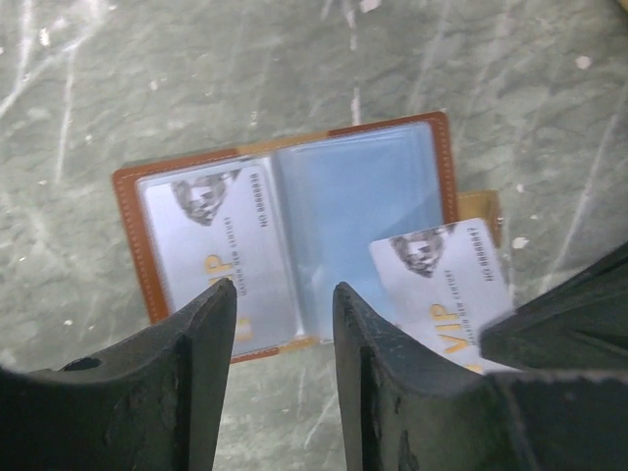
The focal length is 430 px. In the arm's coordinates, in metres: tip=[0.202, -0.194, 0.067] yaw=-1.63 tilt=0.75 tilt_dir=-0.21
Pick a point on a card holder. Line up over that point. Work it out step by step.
Card holder: pixel (263, 215)
Spot straight below the gripper: (273, 259)
Error right in the picture ≈ -0.004 m
Error up in the picture ≈ 0.021 m
Picture right, in the arm's axes = (cos(yaw), sin(yaw)) = (cos(-1.63), sin(-1.63)) = (-0.059, -0.998)
Picture up, in the arm's axes = (-sin(yaw), cos(yaw)) = (0.998, -0.059)
Move = error right · picture right + error up · picture up = -0.004 · (-0.059, -0.998) + 0.021 · (0.998, -0.059) = (0.021, 0.003) m
Target = tip + move = (0.202, -0.194) + (0.021, 0.003) = (0.223, -0.191) m
Distance to move = √(0.021² + 0.003²) = 0.021 m
Lined up before moving (within 0.02 m)? 0.021 ≥ 0.02, so no
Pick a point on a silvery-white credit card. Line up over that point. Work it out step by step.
Silvery-white credit card: pixel (439, 270)
Spot straight below the gripper: (273, 259)
Error right in the picture ≈ 0.072 m
Error up in the picture ≈ -0.002 m
Picture right, in the arm's axes = (cos(yaw), sin(yaw)) = (cos(-1.63), sin(-1.63)) = (-0.059, -0.998)
Picture up, in the arm's axes = (-sin(yaw), cos(yaw)) = (0.998, -0.059)
Move = error right · picture right + error up · picture up = 0.072 · (-0.059, -0.998) + (-0.002) · (0.998, -0.059) = (-0.006, -0.072) m
Target = tip + move = (0.202, -0.194) + (-0.006, -0.072) = (0.196, -0.266) m
Distance to move = √((-0.006)² + (-0.072)²) = 0.072 m
Lined up before moving (within 0.02 m)? 0.072 ≥ 0.02, so no
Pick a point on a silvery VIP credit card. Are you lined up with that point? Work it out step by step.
Silvery VIP credit card: pixel (211, 211)
Spot straight below the gripper: (273, 259)
Error right in the picture ≈ -0.028 m
Error up in the picture ≈ 0.022 m
Picture right, in the arm's axes = (cos(yaw), sin(yaw)) = (cos(-1.63), sin(-1.63)) = (-0.059, -0.998)
Picture up, in the arm's axes = (-sin(yaw), cos(yaw)) = (0.998, -0.059)
Move = error right · picture right + error up · picture up = -0.028 · (-0.059, -0.998) + 0.022 · (0.998, -0.059) = (0.024, 0.027) m
Target = tip + move = (0.202, -0.194) + (0.024, 0.027) = (0.226, -0.167) m
Distance to move = √(0.024² + 0.027²) = 0.036 m
Lined up (within 0.02 m)? 0.036 ≥ 0.02, so no
